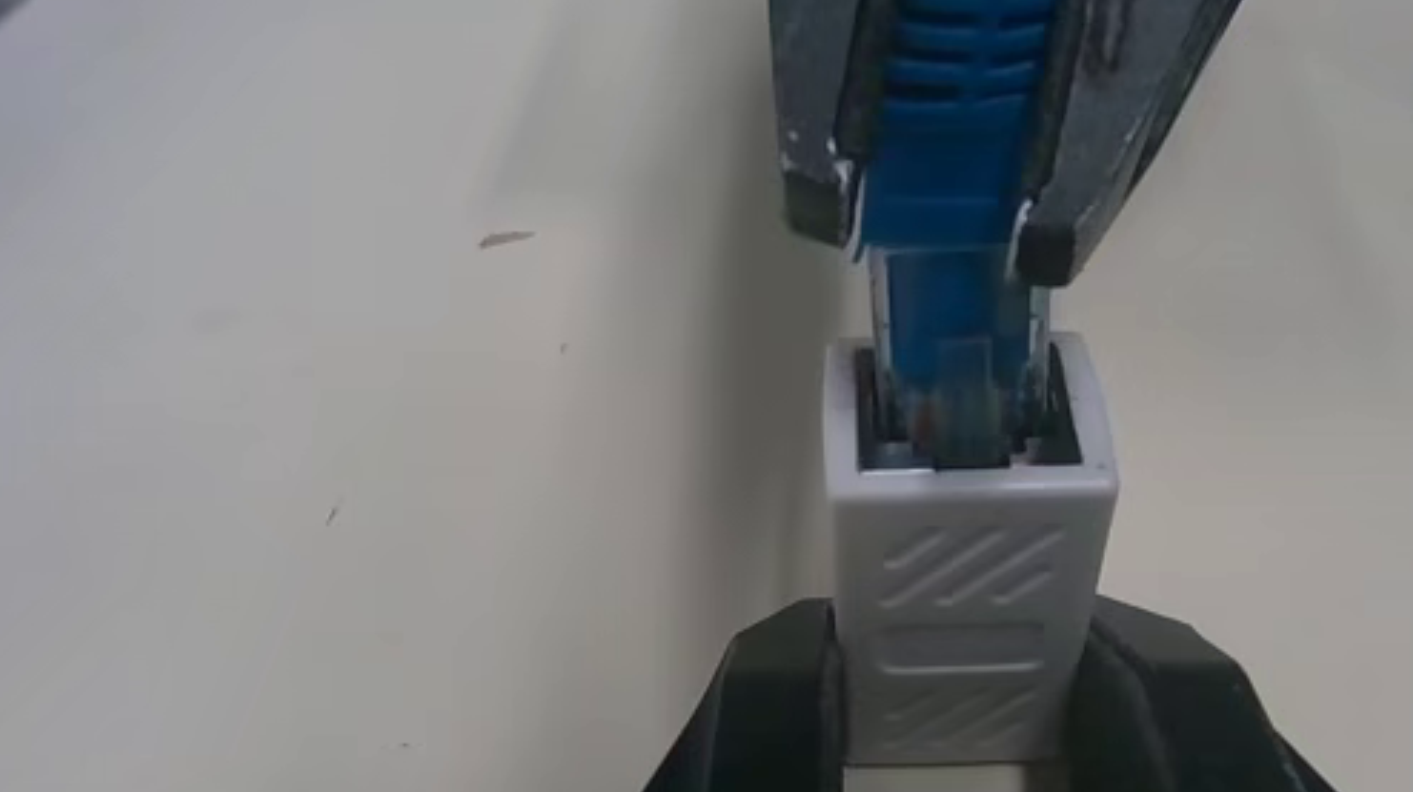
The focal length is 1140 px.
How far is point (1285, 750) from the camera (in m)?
0.070
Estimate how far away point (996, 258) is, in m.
0.072
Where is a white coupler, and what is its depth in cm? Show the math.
Pixel: (962, 587)
Edge pixels: (836, 556), (1104, 545)
Size in the image = sqrt((1104 - 836)^2 + (556 - 545)^2) = 268 px
True size: about 1.9 cm
Distance from the camera = focal length * true size / size in the image = 1140 * 1.9 / 268 = 8.1 cm
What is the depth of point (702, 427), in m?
0.127
